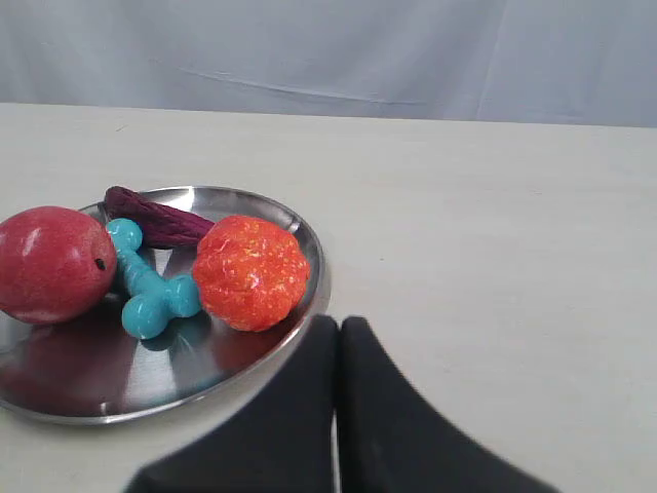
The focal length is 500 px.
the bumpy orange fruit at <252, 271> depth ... 33.4 cm.
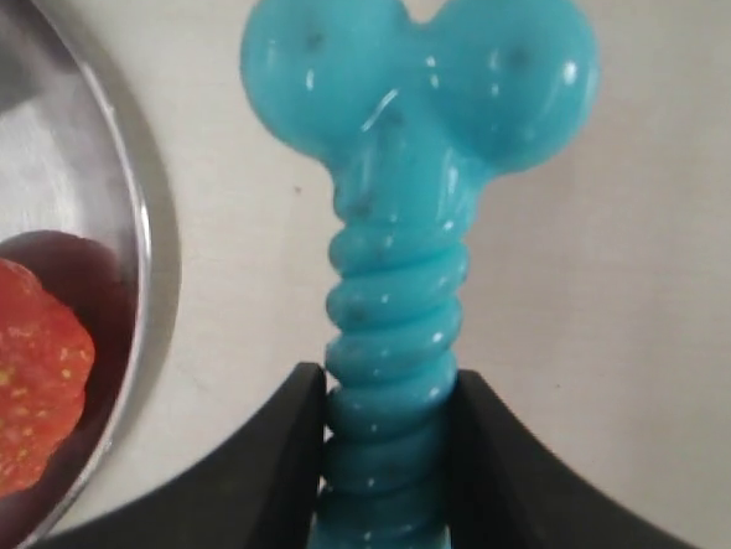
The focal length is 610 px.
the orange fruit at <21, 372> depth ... 16.4 cm.
